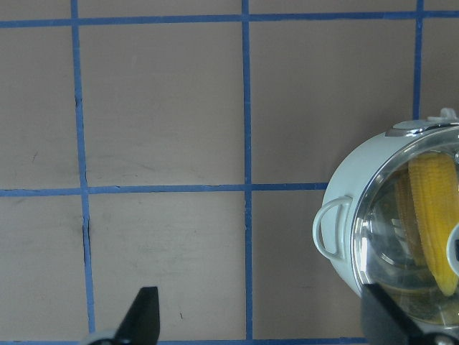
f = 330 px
the corn located at <404, 195> distance from fingertips: 35.4 cm
the lid located at <407, 212> left-right relation to gripper: right
the lid located at <407, 212> approach depth from the fingertips: 28.3 cm
